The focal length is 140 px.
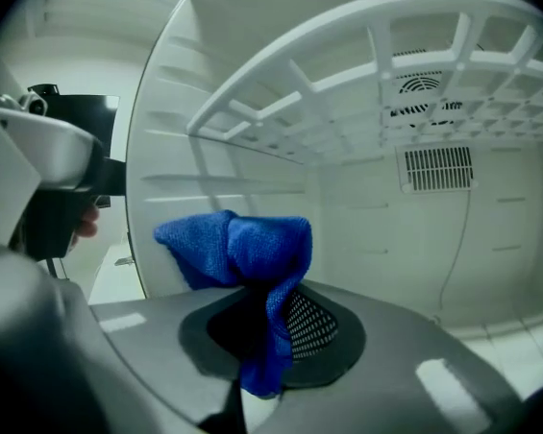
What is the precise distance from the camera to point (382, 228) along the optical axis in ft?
0.52

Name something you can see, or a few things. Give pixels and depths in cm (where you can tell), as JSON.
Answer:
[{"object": "bunched cloth", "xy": [257, 247], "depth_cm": 8.4}, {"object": "white shelf", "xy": [381, 80]}]

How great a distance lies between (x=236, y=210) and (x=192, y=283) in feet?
0.21

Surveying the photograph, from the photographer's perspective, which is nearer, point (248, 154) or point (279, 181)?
point (248, 154)

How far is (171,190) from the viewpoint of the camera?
0.07 m

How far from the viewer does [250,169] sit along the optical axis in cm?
12.1

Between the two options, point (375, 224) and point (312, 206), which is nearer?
point (375, 224)

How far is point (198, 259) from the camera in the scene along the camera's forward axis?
8.8 cm

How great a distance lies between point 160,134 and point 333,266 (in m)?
0.25

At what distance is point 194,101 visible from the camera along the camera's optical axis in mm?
78

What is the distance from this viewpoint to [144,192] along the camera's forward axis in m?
0.06

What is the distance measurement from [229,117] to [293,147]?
64 mm

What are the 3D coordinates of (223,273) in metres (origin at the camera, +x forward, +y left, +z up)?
(0.088, 0.031, -0.036)

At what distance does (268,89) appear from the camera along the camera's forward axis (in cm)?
13.4

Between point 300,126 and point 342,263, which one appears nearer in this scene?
point 300,126

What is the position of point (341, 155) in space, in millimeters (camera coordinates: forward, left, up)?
(160, -87, 77)

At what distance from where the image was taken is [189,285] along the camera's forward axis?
0.09 meters

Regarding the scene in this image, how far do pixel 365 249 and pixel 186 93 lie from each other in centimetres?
25.0
